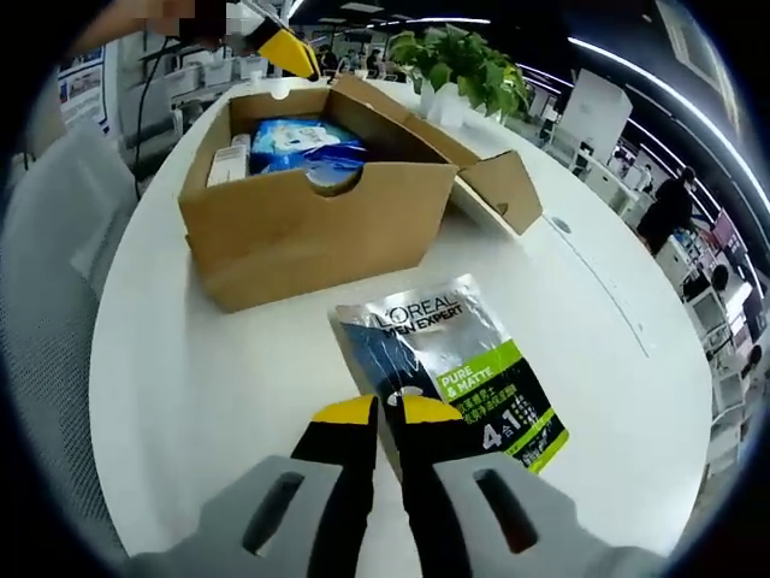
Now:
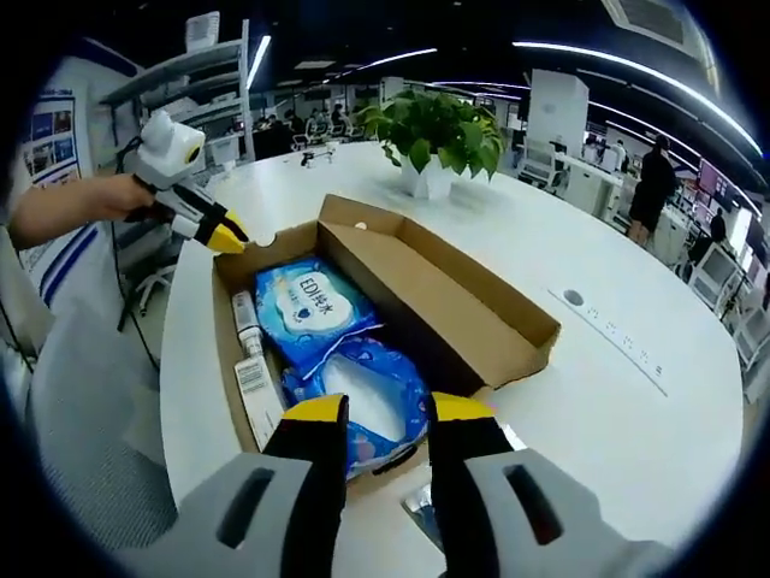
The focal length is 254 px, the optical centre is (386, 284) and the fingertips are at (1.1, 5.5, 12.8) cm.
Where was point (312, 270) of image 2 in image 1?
[313, 125]
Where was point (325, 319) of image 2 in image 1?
[313, 144]
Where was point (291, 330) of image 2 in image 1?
[279, 150]
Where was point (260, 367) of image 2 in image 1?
[240, 149]
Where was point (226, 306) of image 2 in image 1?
[226, 139]
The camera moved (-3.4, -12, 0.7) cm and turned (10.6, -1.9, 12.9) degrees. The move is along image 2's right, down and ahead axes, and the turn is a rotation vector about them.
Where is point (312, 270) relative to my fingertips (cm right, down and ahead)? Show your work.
Same point in image 1: (313, 125)
Lens distortion: too large to triangulate
Estimated depth ≈ 32.9 cm
Right of the camera ≈ -9.9 cm
Down from the camera ≈ -1.9 cm
Offset = (right, down, depth) - fingertips = (-9.9, -1.9, 32.9) - (1.1, 5.5, 12.8) = (-11.0, -7.4, 20.1) cm
Is that point where the fingertips would close? no
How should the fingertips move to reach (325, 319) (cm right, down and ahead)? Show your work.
Same point in image 1: (313, 144)
Lens distortion: too large to triangulate
Estimated depth ≈ 25.4 cm
Right of the camera = (x - centre x) * depth / focal length = (325 - 386) * 25.4 / 254 = -6.1 cm
Down from the camera = (y - centre y) * depth / focal length = (319 - 284) * 25.4 / 254 = 3.5 cm
Offset = (right, down, depth) - fingertips = (-6.1, 3.5, 25.4) - (1.1, 5.5, 12.8) = (-7.2, -2.0, 12.6) cm
Is that point where the fingertips would close? no
